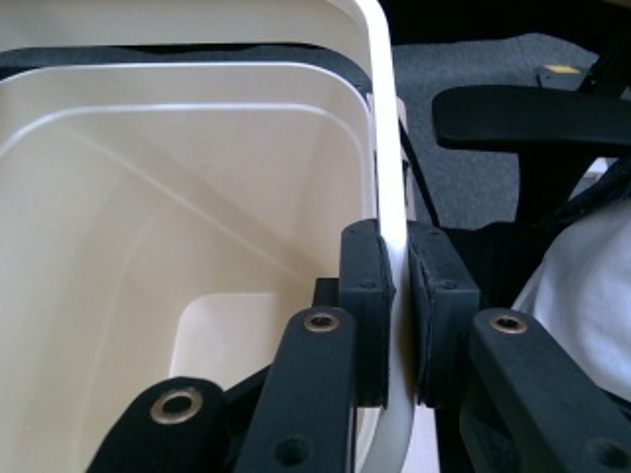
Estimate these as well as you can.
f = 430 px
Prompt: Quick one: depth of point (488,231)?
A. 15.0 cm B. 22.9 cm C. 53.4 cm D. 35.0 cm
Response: C

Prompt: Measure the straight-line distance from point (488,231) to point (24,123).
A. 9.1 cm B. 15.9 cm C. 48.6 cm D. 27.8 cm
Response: C

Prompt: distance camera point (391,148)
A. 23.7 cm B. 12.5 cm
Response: B

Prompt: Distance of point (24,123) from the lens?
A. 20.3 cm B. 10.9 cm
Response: A

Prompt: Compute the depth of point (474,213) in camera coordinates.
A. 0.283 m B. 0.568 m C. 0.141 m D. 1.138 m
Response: D

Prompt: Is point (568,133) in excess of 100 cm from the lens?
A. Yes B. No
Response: B

